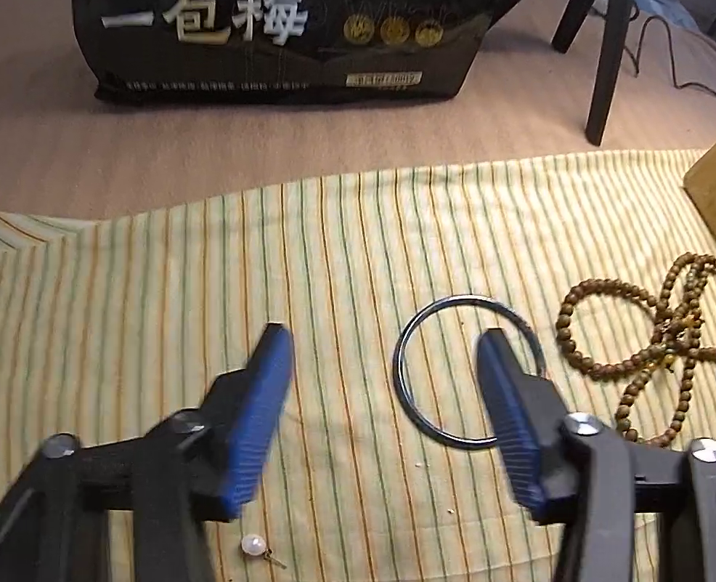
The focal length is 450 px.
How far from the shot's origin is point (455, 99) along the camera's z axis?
0.273 meters

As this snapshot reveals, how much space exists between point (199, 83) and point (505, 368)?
22.0 centimetres

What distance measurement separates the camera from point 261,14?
19.4cm

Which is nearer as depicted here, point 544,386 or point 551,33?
point 544,386

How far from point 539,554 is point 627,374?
0.100m

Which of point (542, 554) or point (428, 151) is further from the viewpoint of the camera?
point (428, 151)

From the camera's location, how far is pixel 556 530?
0.162 meters

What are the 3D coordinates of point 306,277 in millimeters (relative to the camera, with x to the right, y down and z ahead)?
(-23, -6, 199)

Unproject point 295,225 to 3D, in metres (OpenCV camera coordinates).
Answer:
(-0.030, -0.030, 0.209)

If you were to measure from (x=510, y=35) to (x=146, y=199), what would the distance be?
32.1 centimetres

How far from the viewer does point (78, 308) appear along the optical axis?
173 millimetres

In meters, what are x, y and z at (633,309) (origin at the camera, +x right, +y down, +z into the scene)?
(0.152, 0.015, 0.216)

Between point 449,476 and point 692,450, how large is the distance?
0.380 ft

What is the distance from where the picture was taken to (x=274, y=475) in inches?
6.38

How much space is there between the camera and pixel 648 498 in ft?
0.215

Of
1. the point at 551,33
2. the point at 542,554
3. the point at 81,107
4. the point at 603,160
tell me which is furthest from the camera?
the point at 551,33

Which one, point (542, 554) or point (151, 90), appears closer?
point (542, 554)

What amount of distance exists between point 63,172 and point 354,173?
0.164 meters

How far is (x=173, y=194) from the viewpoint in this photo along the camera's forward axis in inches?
8.18

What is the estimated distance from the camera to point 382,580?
14.9 centimetres

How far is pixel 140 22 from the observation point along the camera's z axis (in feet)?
0.596

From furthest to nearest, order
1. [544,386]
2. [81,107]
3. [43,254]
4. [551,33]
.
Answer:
[551,33] > [81,107] > [43,254] > [544,386]

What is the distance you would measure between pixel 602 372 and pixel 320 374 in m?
0.134
